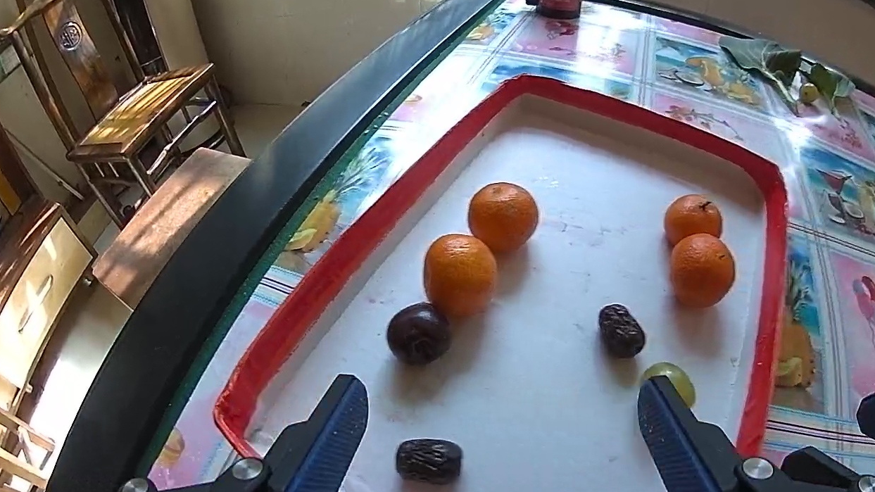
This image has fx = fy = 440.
**Question:** If you cropped rows off the top of the photo one at a time, which of the tangerine at 501,212 or the dark date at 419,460 would disappear first?
**Answer:** the tangerine

**Question:** Trimming the image from the bottom edge upward, which of the stray orange at 458,273 or the dark date stays visible longer?
**Answer:** the stray orange

